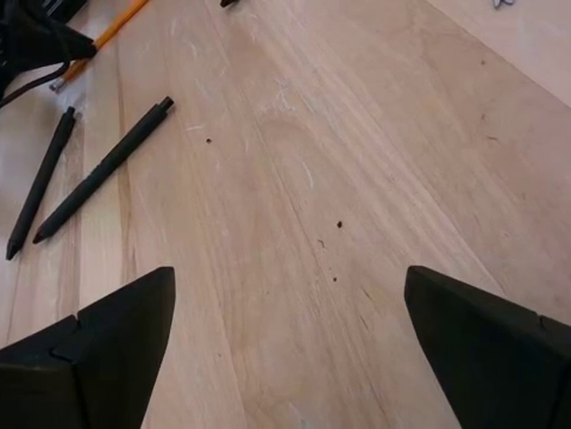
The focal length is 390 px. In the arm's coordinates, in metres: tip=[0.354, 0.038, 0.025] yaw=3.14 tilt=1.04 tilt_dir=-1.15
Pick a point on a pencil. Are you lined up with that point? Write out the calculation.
Pencil: pixel (75, 70)
Going straight down, the gripper lands at: (341, 313)
Error right in the picture ≈ -0.256 m
Error up in the picture ≈ 0.303 m
Picture right, in the arm's axes = (cos(yaw), sin(yaw)) = (cos(3.14), sin(3.14)) = (-1.000, 0.002)
Picture up, in the arm's axes = (-sin(yaw), cos(yaw)) = (-0.002, -1.000)
Move = error right × picture right + error up × picture up = -0.256 × (-1.000, 0.002) + 0.303 × (-0.002, -1.000) = (0.255, -0.304) m
Goal = tip + move = (0.354, 0.038) + (0.255, -0.304) = (0.609, -0.266) m
Distance to move = √(0.255² + (-0.304)²) = 0.397 m
Lined up (within 0.02 m)? 0.397 ≥ 0.02, so no
